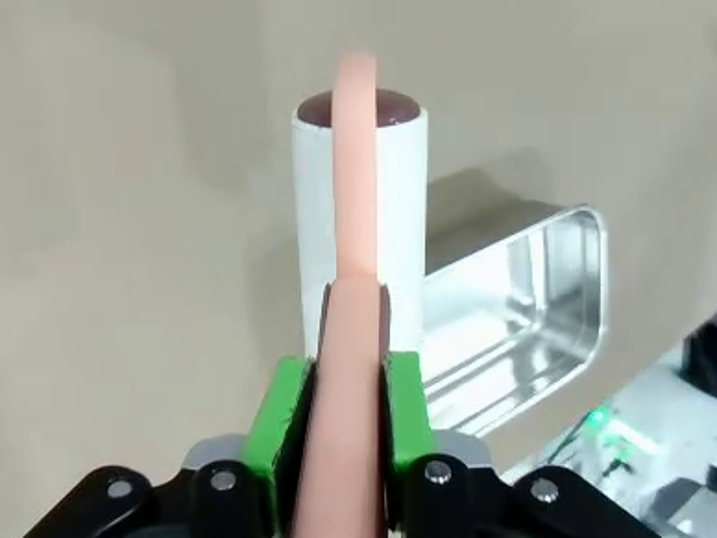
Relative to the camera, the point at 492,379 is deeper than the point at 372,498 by 0.339 m.
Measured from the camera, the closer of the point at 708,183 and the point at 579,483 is the point at 579,483.
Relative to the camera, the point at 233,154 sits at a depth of 0.340 m.
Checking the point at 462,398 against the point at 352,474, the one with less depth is the point at 352,474.
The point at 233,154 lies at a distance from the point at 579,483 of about 0.270 m.
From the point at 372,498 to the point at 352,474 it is 0.006 m.
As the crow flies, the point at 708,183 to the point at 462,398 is 0.357 m.
